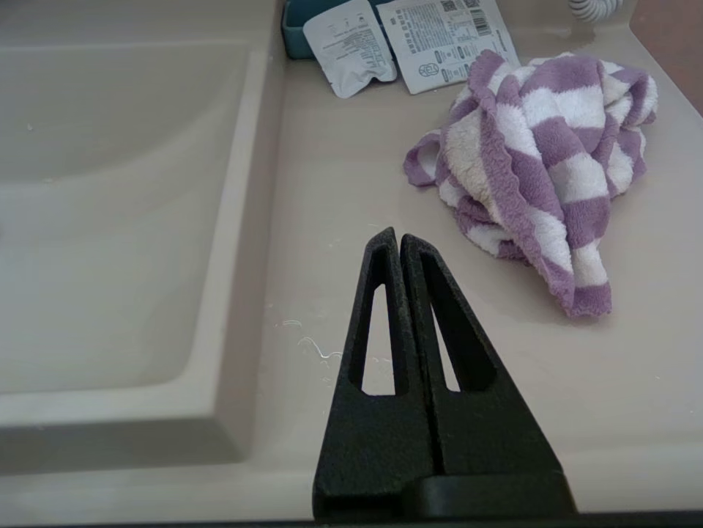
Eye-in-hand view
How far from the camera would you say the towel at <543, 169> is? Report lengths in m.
0.272 meters.
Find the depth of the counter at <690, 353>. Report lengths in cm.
26.7 centimeters.
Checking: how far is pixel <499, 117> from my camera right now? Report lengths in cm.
28.1 centimeters.
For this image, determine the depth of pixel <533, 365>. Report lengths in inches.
10.6 inches.
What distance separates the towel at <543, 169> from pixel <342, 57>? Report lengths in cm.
21.9 centimeters.
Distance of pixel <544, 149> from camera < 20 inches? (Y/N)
Y.
